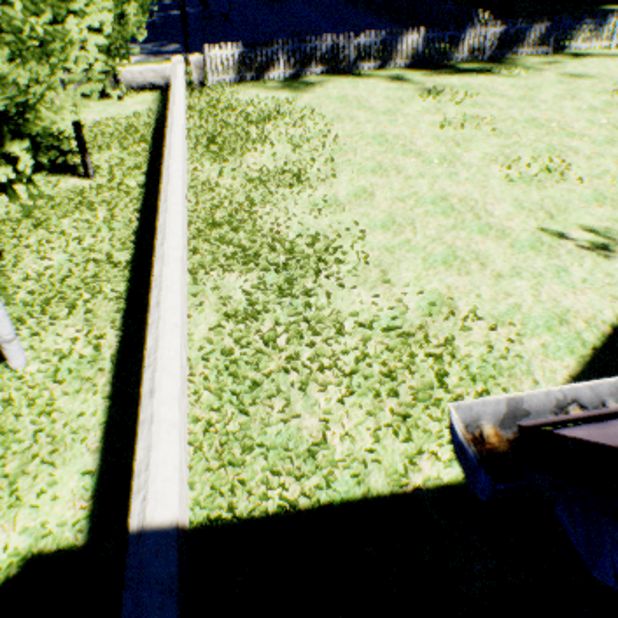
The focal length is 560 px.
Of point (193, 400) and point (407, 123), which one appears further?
point (407, 123)

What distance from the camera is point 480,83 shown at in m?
17.8

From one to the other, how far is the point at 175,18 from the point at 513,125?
28785 millimetres

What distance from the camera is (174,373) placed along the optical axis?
5.56 meters

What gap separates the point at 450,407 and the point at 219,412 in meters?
4.95

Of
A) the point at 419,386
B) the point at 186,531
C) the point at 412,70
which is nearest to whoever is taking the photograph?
the point at 186,531

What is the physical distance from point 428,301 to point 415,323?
21.2 inches

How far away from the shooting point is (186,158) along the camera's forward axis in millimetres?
12910

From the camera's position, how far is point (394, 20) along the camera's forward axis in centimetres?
2998

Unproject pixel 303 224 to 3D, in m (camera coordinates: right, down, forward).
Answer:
(-0.11, -1.52, 9.97)

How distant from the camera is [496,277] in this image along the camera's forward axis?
8.31m

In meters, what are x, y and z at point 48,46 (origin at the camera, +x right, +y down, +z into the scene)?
(-2.11, -2.12, 4.37)

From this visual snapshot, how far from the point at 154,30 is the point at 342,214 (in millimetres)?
26784

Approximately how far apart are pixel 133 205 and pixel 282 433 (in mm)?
6813

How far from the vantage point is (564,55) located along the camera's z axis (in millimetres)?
20698

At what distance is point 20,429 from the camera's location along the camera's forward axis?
6.05 meters

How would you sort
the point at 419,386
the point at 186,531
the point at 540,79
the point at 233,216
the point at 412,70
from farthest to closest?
the point at 412,70 > the point at 540,79 > the point at 233,216 > the point at 419,386 > the point at 186,531

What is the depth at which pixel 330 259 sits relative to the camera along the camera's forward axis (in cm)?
881

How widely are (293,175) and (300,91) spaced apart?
7431 mm

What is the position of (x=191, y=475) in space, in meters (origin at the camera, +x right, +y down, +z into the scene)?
(-1.15, 1.61, 5.50)

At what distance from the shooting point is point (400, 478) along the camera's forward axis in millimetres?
5393

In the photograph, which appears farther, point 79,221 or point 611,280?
point 79,221

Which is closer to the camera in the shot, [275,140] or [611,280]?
[611,280]
